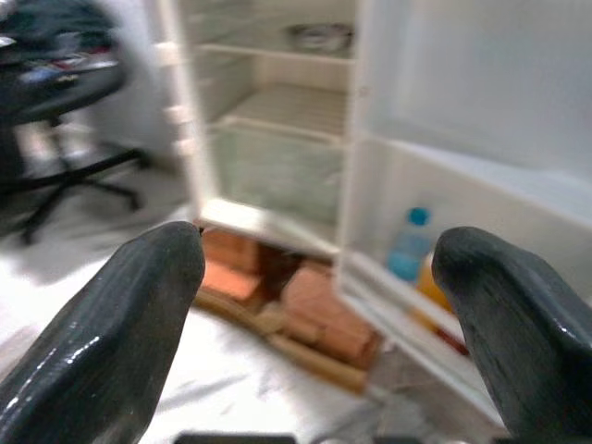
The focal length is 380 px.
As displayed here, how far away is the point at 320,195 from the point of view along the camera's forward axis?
3.087ft

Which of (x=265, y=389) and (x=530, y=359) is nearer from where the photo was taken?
(x=530, y=359)

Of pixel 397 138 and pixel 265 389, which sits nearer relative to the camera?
pixel 397 138

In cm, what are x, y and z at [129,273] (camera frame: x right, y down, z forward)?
(-3.1, 0.9, 6.8)

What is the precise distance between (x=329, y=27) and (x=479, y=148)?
484 millimetres

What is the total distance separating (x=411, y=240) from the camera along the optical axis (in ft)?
2.029

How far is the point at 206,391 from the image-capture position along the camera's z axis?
90.3 centimetres

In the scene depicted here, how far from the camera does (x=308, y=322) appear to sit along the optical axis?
35.85 inches

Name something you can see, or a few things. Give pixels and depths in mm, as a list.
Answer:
- blue-capped bottle [406,251]: 630 mm
- metal bowl [319,36]: 776 mm

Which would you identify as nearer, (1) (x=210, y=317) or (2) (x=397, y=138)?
(2) (x=397, y=138)

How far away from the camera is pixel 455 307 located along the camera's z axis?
9.3 cm

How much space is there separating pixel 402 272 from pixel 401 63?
334 mm

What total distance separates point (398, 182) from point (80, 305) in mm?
585

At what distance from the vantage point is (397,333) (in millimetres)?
686

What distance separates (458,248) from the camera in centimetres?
8.9

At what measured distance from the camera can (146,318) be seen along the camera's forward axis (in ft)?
0.222

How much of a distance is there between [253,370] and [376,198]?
0.568 m

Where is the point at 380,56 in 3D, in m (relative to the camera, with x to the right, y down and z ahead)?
(0.111, -0.222, 0.496)
